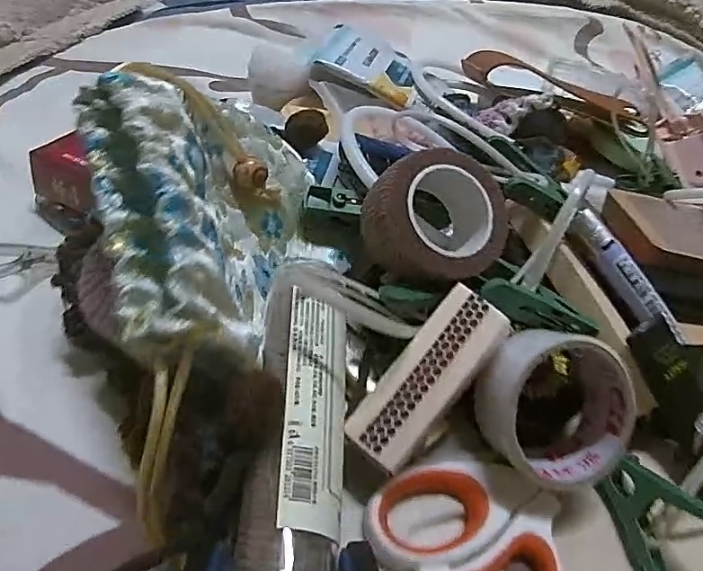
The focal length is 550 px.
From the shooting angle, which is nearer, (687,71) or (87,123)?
(87,123)

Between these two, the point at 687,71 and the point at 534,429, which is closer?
the point at 534,429

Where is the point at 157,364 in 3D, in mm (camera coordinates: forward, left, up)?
(109, 40, -16)

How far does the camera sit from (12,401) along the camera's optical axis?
147 millimetres

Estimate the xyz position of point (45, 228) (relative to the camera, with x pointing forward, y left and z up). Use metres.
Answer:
(0.206, 0.125, 0.029)

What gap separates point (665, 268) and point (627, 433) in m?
0.102

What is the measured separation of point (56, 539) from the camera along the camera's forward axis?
0.120 meters

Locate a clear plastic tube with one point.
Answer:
(304, 433)

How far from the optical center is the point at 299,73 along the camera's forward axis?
260 millimetres

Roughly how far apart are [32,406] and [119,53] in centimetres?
27.4

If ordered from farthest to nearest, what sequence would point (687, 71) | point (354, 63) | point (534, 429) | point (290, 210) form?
point (687, 71)
point (354, 63)
point (290, 210)
point (534, 429)

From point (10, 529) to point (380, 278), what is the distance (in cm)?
13.5

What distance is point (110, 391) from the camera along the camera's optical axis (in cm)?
15.7

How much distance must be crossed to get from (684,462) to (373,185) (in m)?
0.146

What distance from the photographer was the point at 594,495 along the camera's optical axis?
0.531ft

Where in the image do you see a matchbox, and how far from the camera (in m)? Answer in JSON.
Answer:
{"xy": [430, 379], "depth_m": 0.146}

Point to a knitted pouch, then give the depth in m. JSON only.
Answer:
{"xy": [173, 227], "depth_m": 0.113}

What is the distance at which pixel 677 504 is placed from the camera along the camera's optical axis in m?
0.141

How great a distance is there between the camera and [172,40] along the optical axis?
34.2 centimetres

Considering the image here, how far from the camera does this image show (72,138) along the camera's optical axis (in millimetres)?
212
